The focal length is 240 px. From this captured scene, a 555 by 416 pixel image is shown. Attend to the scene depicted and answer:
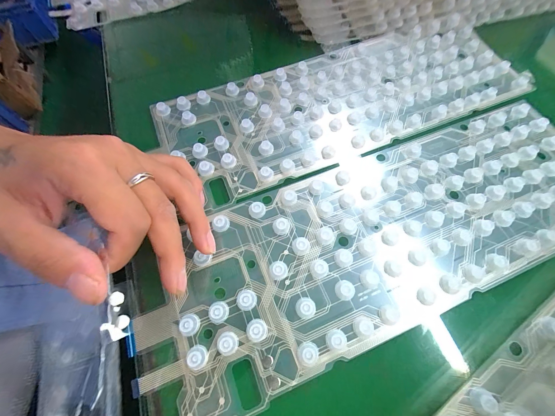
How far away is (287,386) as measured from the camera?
138 millimetres

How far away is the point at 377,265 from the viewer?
162 mm

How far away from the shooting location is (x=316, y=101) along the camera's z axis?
221 mm

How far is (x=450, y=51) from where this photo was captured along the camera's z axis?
0.246m

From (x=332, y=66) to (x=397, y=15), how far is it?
95mm

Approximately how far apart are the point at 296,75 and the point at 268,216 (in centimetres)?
14.8

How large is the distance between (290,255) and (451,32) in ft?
0.949

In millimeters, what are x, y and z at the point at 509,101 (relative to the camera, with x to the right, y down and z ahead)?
(212, -97, 220)

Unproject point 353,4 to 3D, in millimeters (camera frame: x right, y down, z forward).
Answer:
(74, -198, 234)

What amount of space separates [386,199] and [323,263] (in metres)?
0.070

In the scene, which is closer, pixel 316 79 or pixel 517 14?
pixel 316 79

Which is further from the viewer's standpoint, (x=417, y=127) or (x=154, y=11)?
(x=154, y=11)

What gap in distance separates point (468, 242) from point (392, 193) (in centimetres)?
6.0

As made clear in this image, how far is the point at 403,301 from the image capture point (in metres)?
0.154

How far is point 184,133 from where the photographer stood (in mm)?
208

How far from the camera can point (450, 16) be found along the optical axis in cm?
25.7

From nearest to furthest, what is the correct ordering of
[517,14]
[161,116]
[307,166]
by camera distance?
[307,166]
[161,116]
[517,14]

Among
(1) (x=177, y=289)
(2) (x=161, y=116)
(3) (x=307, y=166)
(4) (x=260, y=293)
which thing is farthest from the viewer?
(2) (x=161, y=116)

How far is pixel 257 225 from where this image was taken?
6.89 inches

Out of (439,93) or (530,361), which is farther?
(439,93)

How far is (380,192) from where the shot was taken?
18.4 cm

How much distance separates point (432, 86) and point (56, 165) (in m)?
0.287

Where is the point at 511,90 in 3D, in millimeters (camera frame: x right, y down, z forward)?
(219, -110, 225)
